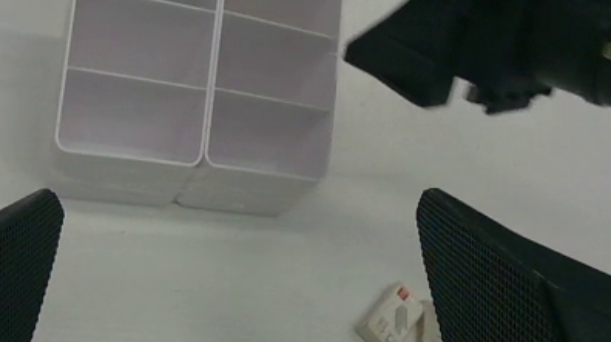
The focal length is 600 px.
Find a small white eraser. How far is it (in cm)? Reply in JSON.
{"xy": [397, 311], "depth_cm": 46.3}
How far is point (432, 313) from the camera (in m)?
0.48
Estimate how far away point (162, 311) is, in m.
0.41
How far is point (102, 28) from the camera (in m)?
0.41
